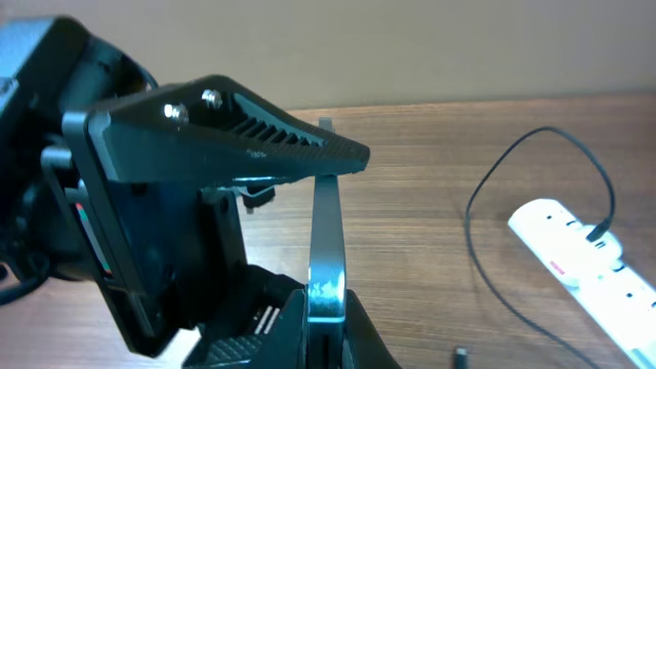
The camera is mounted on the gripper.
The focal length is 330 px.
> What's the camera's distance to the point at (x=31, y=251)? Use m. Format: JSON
{"answer_m": 0.140}
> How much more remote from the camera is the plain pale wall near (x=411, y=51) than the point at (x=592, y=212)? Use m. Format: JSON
{"answer_m": 0.089}
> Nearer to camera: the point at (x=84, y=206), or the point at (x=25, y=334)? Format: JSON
{"answer": "point at (x=84, y=206)"}
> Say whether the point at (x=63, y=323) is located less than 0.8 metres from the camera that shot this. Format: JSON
{"answer": true}
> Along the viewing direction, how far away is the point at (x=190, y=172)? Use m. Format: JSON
{"answer_m": 0.105}
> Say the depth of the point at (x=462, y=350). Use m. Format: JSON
{"answer_m": 0.371}
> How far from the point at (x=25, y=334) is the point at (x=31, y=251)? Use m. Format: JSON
{"answer_m": 0.490}
